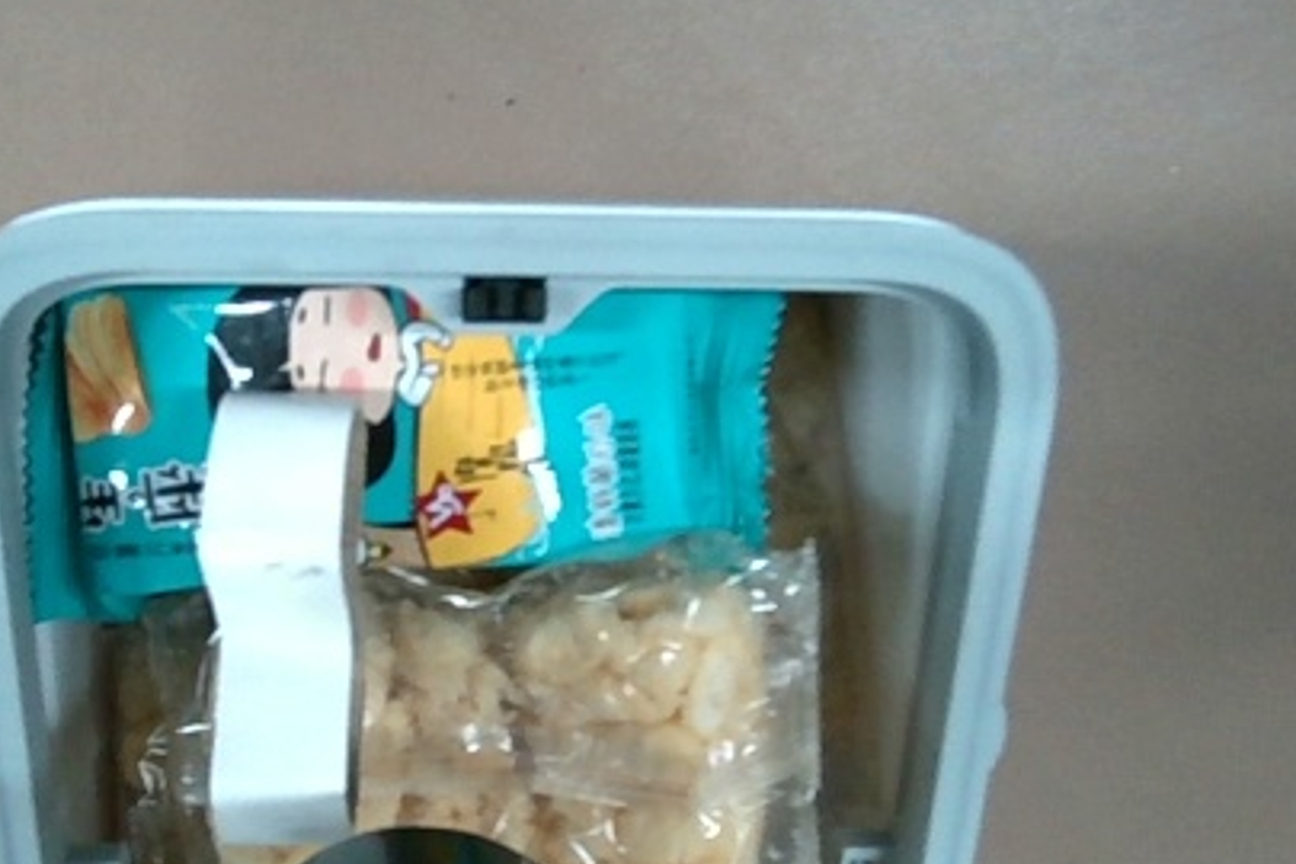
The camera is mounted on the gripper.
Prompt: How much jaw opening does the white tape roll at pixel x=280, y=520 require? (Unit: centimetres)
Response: approx. 1.8cm

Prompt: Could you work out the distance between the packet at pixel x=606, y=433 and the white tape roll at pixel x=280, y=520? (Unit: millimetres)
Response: approx. 47mm

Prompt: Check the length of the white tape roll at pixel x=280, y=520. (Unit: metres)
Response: approx. 0.059m

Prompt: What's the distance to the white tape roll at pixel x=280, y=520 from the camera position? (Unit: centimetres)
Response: approx. 16.2cm

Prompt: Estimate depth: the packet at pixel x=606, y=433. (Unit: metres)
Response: approx. 0.173m

